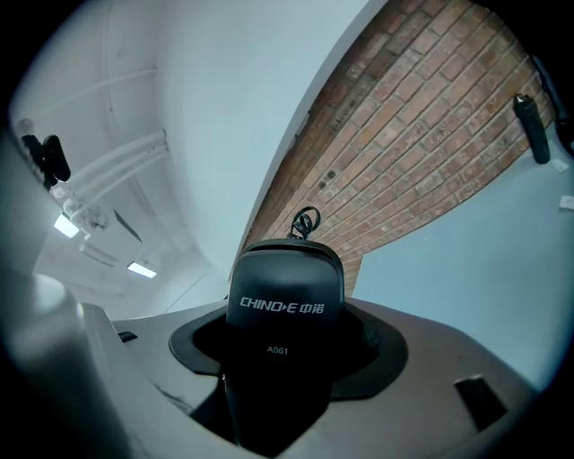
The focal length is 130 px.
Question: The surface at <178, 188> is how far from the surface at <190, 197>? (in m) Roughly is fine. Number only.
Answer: 0.4

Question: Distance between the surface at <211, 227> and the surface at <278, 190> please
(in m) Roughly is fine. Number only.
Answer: 1.2

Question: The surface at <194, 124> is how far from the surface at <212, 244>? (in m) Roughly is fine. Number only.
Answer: 1.8

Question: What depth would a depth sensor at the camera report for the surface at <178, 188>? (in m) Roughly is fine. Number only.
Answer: 1.6

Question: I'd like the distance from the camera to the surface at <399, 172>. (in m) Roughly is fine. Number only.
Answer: 0.4

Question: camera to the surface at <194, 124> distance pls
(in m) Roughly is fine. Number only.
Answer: 0.6

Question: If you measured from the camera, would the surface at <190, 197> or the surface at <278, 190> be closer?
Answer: surface at <278, 190>

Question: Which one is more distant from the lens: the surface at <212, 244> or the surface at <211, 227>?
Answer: surface at <212, 244>

